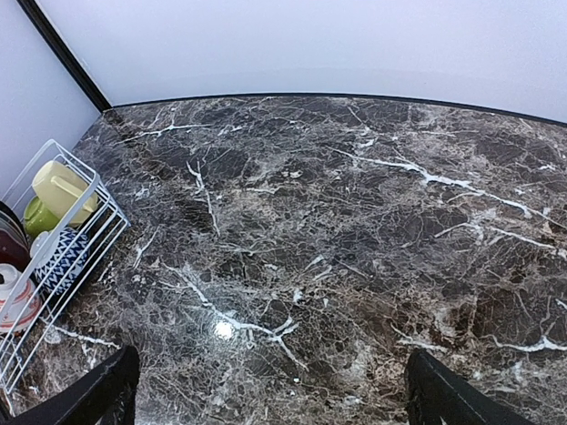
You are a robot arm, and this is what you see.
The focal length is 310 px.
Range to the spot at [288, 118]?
Roughly 47.9 cm.
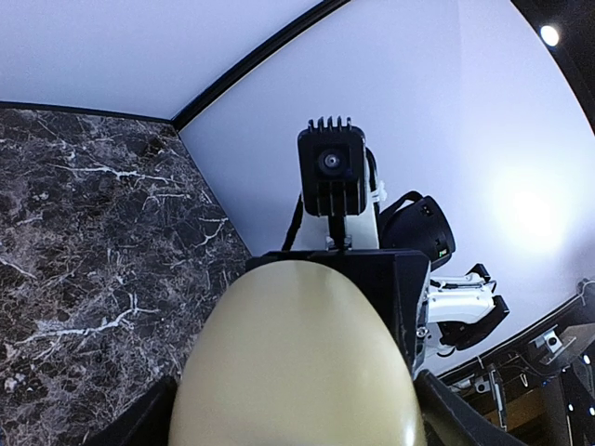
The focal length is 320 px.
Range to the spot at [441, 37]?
Roughly 63.0 cm.
